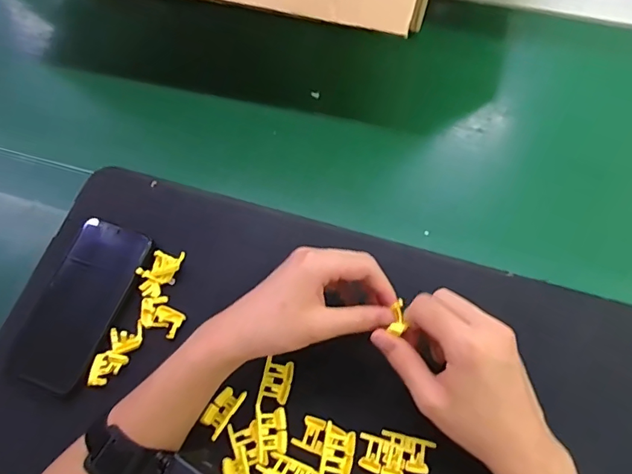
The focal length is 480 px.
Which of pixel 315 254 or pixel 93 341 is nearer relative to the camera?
pixel 315 254

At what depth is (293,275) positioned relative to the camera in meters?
0.367

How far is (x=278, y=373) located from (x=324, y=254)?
0.126 m

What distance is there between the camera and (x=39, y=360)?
418mm

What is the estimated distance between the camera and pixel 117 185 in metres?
0.512

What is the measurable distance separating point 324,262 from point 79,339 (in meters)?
0.241

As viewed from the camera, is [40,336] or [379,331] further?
[40,336]

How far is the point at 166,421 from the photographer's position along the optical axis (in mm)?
358

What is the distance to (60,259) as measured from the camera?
1.546ft

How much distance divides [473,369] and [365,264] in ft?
0.352

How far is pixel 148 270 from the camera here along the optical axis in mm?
462

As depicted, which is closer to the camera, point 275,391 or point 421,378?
point 421,378

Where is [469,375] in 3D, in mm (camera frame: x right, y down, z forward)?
(107, 97, 336)

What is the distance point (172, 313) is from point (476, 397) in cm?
27.4

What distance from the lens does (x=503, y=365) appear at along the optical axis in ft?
1.099

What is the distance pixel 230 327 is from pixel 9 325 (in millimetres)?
235

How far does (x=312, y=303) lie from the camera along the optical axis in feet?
1.206

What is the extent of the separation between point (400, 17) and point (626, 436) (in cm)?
56.8

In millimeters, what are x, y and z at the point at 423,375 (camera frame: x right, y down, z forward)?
(79, 102, 354)

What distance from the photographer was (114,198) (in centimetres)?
50.5

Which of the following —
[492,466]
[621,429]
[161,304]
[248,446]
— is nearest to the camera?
[492,466]

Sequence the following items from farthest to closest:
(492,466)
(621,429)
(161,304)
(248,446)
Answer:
(621,429) > (161,304) > (248,446) > (492,466)

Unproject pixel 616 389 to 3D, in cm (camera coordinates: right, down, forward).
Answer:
(38.6, 19.6, 62.3)
